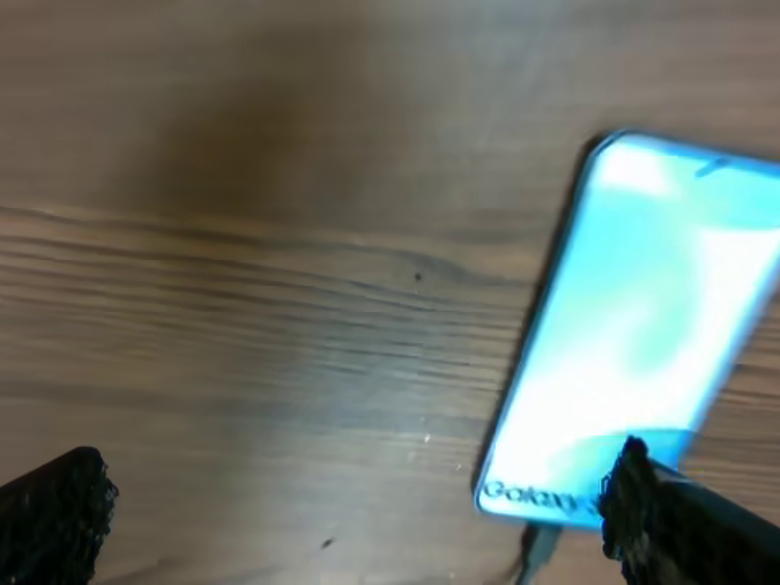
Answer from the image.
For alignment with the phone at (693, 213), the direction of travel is right.
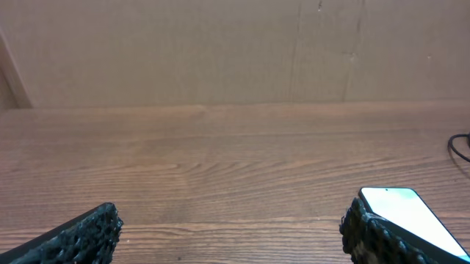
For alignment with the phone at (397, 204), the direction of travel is right.
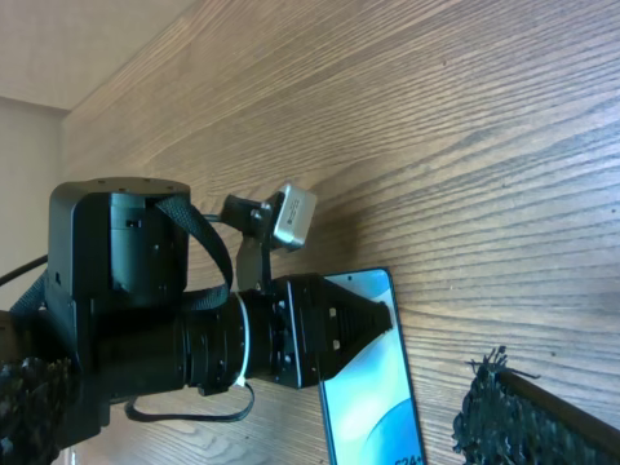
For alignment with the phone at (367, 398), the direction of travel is right.
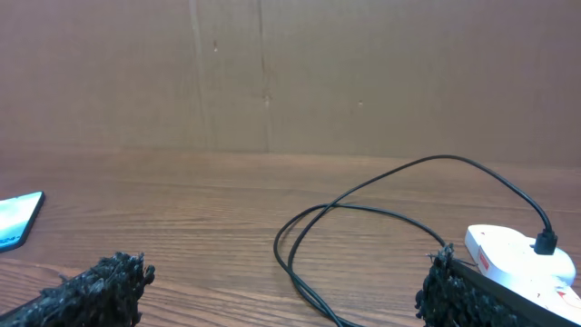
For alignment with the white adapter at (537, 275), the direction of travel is right.
